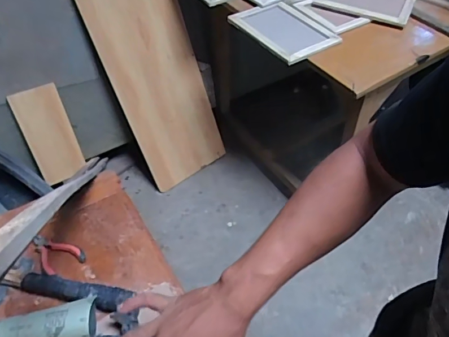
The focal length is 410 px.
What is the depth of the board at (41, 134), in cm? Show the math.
Edges: (29, 89), (65, 179)
Real span ~ 35.8 cm
Apparent span = sqrt((65 - 29)**2 + (179 - 89)**2) = 97 px
Depth = focal length * real span / apparent span = 410 * 35.8 / 97 = 151.3 cm
